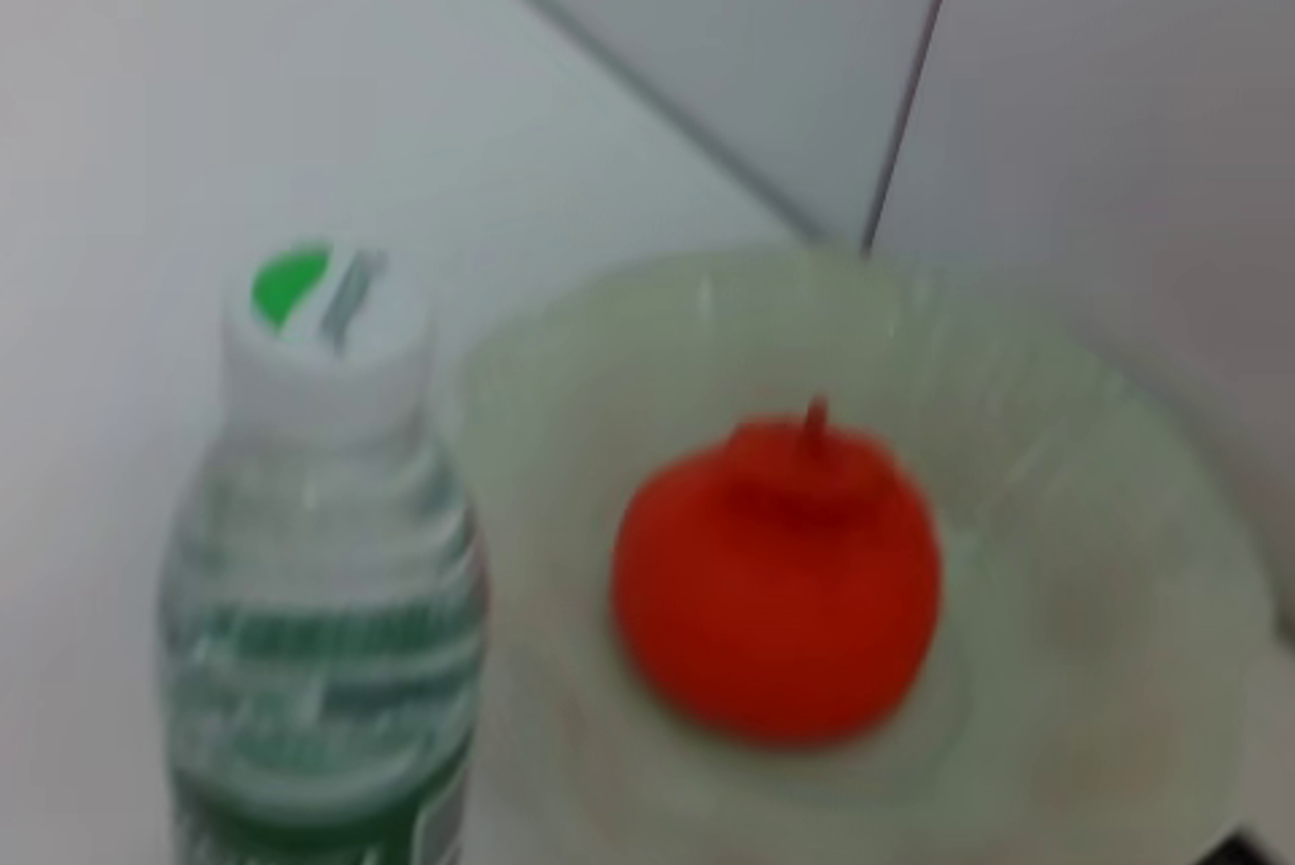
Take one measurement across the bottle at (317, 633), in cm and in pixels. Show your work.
True size ~ 5.6 cm
Opposite edges: (160, 633), (483, 633)
Apparent size = 483 - 160 = 323 px
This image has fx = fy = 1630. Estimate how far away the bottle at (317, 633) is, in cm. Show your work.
Depth = focal length * true size / apparent size = 1630 * 5.6 / 323 = 28.3 cm
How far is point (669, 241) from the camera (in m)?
0.581
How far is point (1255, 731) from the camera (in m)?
0.461
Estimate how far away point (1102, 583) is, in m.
0.451
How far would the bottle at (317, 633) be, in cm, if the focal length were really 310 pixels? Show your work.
Depth = focal length * true size / apparent size = 310 * 5.6 / 323 = 5.4 cm
